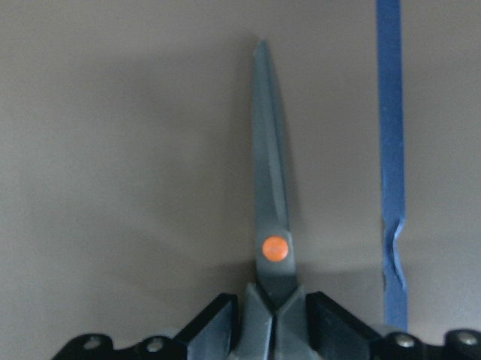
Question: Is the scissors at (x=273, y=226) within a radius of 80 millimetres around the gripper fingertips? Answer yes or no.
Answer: Yes

